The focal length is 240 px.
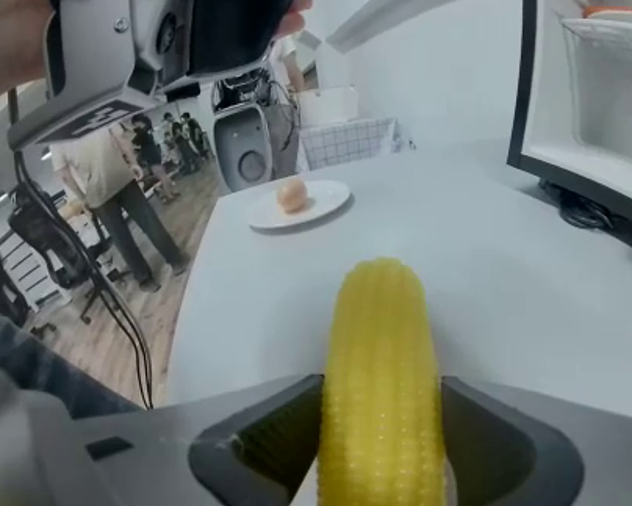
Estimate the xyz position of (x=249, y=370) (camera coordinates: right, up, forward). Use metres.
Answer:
(-0.047, -0.077, 0.152)

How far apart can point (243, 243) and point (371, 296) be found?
218 mm

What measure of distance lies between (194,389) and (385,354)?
0.137m

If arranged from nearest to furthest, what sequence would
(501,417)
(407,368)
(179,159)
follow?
(501,417) < (407,368) < (179,159)

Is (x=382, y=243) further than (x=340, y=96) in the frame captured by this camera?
No

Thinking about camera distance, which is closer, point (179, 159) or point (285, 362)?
point (285, 362)

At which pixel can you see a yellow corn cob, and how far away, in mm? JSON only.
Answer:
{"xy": [377, 445], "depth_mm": 76}

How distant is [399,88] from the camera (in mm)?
1253

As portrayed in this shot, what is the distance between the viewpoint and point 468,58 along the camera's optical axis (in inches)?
27.55

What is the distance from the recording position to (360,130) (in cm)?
126.9

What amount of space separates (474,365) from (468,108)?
1140 mm

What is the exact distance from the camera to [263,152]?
1.167 meters

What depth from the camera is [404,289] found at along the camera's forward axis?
0.113 metres

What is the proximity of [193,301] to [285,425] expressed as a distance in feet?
0.613

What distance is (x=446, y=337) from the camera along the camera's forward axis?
0.131 meters

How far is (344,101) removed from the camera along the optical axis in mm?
1242

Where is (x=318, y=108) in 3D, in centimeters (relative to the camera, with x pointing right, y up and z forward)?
(-2.0, 83.4, 129.1)

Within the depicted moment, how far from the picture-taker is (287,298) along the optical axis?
0.653 feet
